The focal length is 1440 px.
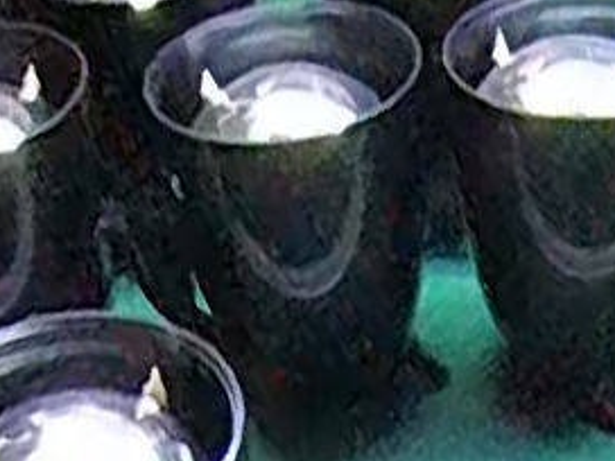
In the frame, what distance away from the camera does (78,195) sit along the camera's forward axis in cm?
77.8

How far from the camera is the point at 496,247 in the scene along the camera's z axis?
71.4cm

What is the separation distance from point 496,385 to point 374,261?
0.088m

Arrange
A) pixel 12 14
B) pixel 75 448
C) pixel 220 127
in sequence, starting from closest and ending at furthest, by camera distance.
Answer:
1. pixel 75 448
2. pixel 220 127
3. pixel 12 14

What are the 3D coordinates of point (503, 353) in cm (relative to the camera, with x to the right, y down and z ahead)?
(9.9, 6.2, 72.9)

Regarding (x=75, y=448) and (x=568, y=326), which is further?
(x=568, y=326)

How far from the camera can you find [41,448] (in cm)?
50.8

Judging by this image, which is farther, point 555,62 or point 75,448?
point 555,62

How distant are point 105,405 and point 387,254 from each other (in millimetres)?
241

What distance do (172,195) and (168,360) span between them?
179mm

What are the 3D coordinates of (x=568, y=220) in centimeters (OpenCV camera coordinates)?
(12.8, -0.5, 70.3)

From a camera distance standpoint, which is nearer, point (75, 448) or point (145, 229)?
point (75, 448)

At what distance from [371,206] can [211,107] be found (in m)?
0.093

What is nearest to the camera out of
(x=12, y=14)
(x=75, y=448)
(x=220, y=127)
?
(x=75, y=448)

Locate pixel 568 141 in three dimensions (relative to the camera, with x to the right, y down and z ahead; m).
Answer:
(0.125, -0.043, 0.688)

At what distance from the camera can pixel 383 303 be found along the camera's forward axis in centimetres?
74.5

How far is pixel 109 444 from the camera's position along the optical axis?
1.688ft

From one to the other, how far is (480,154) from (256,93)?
115 millimetres

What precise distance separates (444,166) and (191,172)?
123 millimetres

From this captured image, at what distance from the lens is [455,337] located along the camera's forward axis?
2.419ft

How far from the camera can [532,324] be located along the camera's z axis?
2.371 ft

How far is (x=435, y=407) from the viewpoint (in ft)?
2.440

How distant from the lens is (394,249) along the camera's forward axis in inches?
28.58
